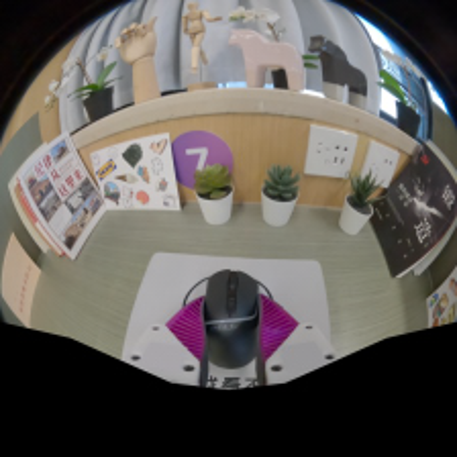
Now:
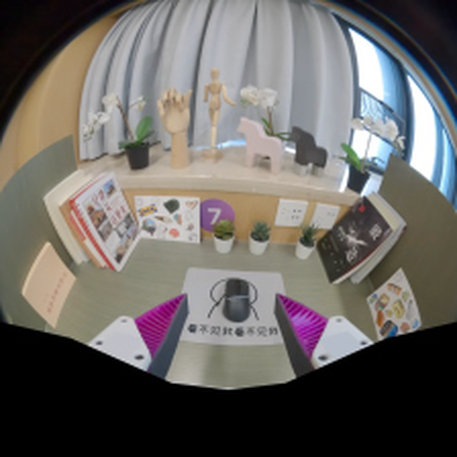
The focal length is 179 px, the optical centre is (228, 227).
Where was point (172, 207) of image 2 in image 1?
[133, 156]
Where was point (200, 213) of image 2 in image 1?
[174, 158]
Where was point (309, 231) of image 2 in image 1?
[363, 185]
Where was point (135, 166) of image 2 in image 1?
[94, 117]
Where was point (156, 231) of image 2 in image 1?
[120, 198]
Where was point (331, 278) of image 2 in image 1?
[394, 269]
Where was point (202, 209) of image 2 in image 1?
[177, 151]
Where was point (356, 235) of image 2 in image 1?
[425, 199]
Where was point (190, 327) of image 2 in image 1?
hidden
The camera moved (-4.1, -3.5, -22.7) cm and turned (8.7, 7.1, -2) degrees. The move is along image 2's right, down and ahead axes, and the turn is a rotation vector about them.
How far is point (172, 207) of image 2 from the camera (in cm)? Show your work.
Match in image 1: (133, 156)
Lens distortion: too large to triangulate
Estimated depth ≈ 49.4 cm
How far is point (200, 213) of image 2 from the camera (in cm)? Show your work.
Match in image 1: (174, 158)
Lens distortion: too large to triangulate
Estimated depth ≈ 50.9 cm
